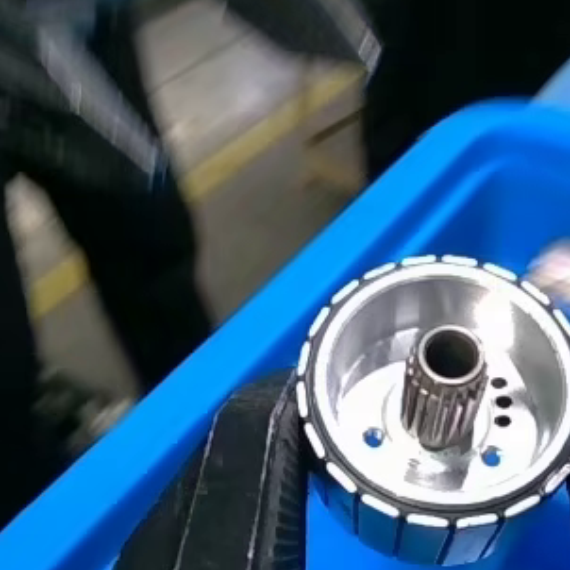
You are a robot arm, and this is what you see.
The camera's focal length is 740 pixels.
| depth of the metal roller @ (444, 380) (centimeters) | 8 |
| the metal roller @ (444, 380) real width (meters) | 0.04 |
